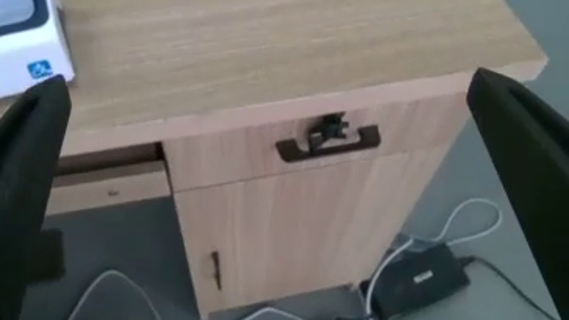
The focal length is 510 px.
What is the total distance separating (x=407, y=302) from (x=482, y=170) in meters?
0.426

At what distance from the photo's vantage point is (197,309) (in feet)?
3.401

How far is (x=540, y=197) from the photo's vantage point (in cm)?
10.2

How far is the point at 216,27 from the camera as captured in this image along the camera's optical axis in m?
0.490

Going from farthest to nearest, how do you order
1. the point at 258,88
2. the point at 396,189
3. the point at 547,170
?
the point at 396,189 > the point at 258,88 > the point at 547,170

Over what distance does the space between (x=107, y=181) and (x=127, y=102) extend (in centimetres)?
11.7

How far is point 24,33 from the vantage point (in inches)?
15.10

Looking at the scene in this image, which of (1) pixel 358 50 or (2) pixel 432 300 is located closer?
(1) pixel 358 50

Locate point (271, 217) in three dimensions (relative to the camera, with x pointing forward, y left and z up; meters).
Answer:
(0.728, 0.020, -0.080)

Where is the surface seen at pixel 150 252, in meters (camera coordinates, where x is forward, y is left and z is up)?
(1.074, 0.283, -0.194)

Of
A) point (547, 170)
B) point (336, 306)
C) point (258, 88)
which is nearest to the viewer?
point (547, 170)

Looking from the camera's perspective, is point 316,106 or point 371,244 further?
point 371,244

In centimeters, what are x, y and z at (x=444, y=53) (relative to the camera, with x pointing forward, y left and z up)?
(50.7, -15.4, 10.4)

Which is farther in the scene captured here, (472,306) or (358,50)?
(472,306)

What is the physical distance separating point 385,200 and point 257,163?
0.885ft

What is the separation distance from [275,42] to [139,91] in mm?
140

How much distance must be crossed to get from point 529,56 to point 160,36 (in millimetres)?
356

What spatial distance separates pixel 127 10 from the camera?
0.489 meters

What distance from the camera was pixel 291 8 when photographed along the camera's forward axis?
516 millimetres

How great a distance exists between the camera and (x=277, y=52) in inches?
19.07

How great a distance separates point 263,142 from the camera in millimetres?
546

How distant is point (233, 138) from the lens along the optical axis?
519 mm

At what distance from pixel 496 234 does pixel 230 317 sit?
66.3 centimetres
